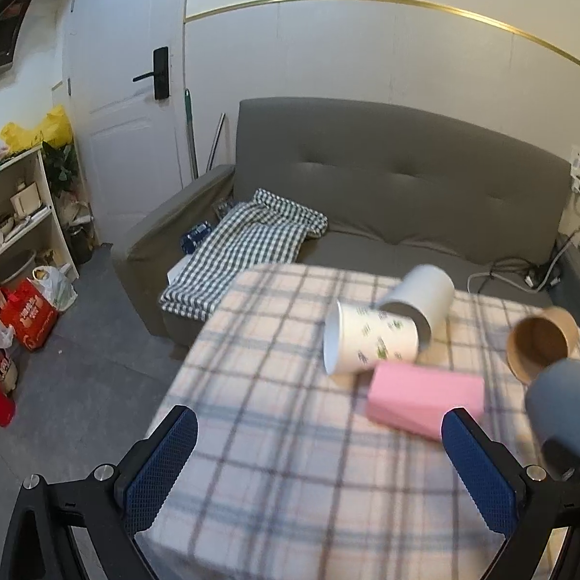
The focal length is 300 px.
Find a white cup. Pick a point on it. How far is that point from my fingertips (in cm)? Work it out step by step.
Where the fingertips would meet: at (318, 402), depth ≈ 13.1 cm
White cup: at (360, 337), depth ≈ 26.2 cm
Forward = object depth - fingertip depth = 26.2 - 13.1 = 13.1 cm
Right of the fingertips ≈ 3.7 cm
Down from the fingertips ≈ -2.4 cm
Straight-line distance = √(forward² + right² + down²) = √(13.1² + 3.7² + (-2.4)²) = 13.8 cm
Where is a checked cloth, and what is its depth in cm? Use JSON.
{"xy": [269, 227], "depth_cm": 79.9}
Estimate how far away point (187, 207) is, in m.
0.797
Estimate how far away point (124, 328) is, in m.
1.023
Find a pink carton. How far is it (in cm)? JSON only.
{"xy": [411, 398], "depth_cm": 22.7}
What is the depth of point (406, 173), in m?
0.807
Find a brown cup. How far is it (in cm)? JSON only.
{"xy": [541, 339], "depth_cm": 33.1}
